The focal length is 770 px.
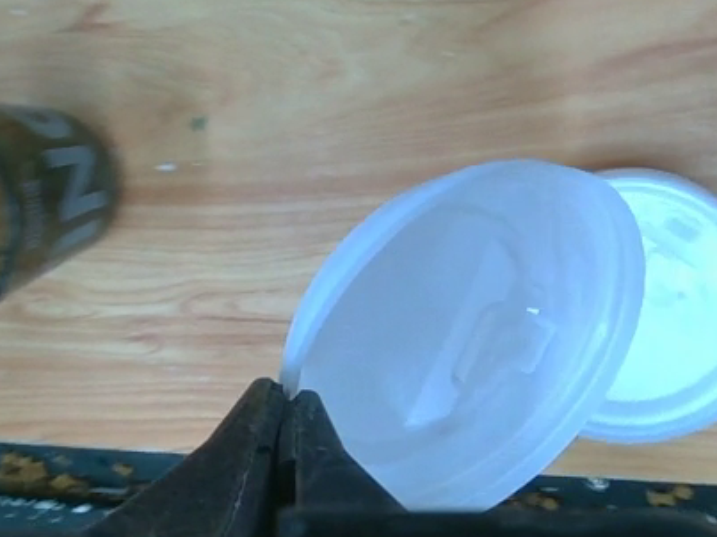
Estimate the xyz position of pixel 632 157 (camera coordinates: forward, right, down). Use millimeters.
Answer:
(285, 99, -40)

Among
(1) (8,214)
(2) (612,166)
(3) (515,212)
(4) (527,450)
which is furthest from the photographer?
(2) (612,166)

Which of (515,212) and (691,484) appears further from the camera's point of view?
(691,484)

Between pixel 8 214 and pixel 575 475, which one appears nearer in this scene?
pixel 8 214

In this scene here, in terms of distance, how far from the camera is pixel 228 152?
324mm

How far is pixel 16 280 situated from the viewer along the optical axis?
26.5 cm

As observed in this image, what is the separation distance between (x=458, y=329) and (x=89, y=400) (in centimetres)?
26.9

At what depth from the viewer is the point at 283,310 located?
33.4 cm

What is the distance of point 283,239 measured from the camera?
1.071 ft

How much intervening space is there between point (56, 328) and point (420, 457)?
0.260 m

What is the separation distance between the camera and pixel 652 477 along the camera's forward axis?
0.309 meters

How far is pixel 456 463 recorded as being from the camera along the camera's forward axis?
167mm

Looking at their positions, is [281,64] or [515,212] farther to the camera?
[281,64]

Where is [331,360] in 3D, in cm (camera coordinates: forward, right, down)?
(14.6, -0.5, 1.8)

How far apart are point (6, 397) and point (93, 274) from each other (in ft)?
0.302

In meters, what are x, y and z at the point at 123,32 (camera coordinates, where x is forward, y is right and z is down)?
(0.324, -0.100, -0.100)

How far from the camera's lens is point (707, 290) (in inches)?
10.17

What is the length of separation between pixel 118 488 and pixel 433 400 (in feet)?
0.978

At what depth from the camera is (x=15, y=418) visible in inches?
15.23

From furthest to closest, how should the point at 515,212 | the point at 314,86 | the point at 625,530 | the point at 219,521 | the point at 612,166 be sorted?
the point at 314,86, the point at 612,166, the point at 515,212, the point at 219,521, the point at 625,530

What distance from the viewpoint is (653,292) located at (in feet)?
0.862

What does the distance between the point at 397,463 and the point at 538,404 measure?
34 millimetres

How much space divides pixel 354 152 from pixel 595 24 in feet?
0.325
